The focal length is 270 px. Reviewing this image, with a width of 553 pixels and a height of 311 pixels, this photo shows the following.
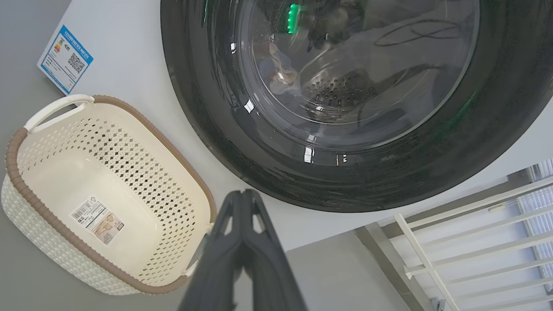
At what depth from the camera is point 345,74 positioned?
378 millimetres

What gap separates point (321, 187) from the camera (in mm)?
421

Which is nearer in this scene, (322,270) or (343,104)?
(343,104)

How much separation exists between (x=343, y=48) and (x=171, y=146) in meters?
0.316

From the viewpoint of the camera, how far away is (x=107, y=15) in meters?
0.357

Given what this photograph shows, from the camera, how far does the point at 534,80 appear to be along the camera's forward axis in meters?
0.304

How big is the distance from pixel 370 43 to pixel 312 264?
783 mm

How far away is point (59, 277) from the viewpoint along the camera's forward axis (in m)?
0.346

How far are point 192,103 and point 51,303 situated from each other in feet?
1.082

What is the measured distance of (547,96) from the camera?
310 mm

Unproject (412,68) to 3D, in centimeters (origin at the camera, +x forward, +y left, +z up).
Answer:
(35.2, -17.0, 10.9)

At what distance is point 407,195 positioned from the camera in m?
0.398

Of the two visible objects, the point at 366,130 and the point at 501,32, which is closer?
the point at 501,32

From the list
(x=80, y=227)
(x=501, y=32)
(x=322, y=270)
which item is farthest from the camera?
(x=322, y=270)

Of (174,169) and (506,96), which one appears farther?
(174,169)

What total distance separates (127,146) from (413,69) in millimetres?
455

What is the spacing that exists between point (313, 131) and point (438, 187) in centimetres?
18.5

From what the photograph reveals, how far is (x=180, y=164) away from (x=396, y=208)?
370 mm

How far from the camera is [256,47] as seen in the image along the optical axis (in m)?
0.372

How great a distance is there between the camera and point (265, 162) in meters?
0.412

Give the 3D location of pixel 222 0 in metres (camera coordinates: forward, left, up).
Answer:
(0.323, 0.067, 0.193)

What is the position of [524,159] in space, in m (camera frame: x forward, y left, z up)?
(0.395, -0.343, -0.006)

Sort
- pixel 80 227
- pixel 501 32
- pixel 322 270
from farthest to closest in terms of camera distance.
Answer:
pixel 322 270 → pixel 80 227 → pixel 501 32
